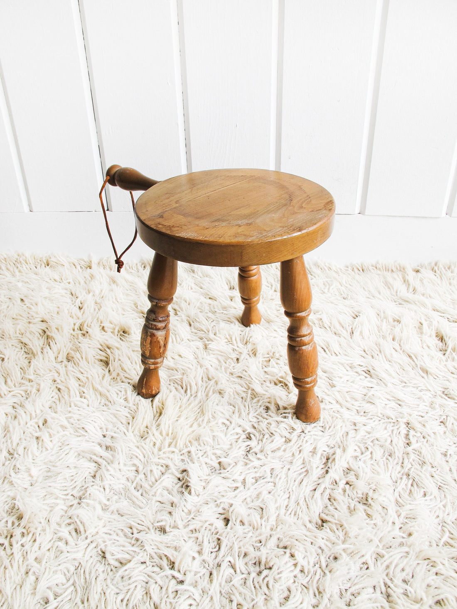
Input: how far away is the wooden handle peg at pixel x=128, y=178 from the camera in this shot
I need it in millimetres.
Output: About 790 millimetres.
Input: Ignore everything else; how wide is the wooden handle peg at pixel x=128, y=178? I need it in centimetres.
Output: About 3.1 centimetres.
